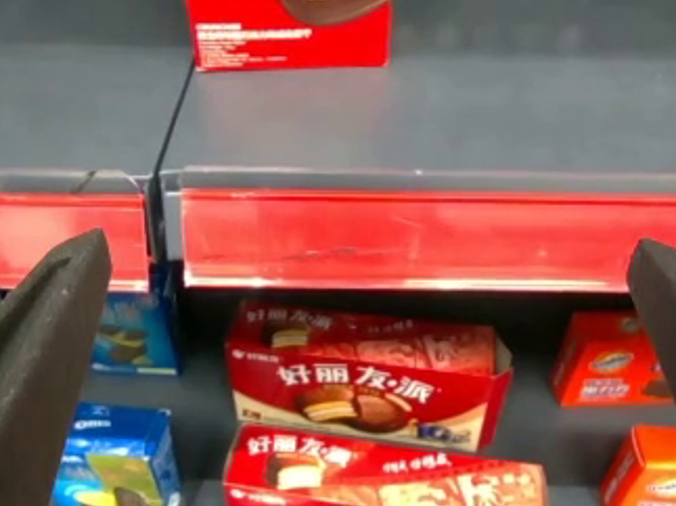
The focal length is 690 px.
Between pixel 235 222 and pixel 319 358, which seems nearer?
pixel 235 222

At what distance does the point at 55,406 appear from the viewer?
0.095m

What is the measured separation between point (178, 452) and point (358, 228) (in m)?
0.430

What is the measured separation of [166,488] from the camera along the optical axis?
1.742 ft

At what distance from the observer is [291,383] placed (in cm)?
60.6

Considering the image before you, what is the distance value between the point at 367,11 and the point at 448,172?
98 millimetres

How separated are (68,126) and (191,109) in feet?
0.183

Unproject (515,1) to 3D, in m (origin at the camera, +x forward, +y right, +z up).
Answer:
(0.402, 0.103, 0.146)

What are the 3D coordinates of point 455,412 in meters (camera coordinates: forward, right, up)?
(0.600, 0.102, -0.142)

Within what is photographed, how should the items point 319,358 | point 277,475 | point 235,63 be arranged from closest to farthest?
point 235,63
point 277,475
point 319,358

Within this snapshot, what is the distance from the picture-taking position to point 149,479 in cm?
51.1

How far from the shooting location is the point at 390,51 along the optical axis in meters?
0.355

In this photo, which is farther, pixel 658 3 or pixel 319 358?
pixel 319 358

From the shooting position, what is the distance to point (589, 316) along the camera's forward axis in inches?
24.63

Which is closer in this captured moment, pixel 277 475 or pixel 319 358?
pixel 277 475

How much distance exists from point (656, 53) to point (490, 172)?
146 millimetres

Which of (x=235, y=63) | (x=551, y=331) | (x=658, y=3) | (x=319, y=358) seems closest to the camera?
(x=235, y=63)

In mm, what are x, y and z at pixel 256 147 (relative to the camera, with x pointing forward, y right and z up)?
(292, -35, 45)

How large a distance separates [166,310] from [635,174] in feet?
1.557

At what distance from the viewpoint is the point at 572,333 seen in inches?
24.94

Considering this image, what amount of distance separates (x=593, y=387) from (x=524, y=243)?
0.432 m

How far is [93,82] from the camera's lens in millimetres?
335

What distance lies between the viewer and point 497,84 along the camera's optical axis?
33.0cm
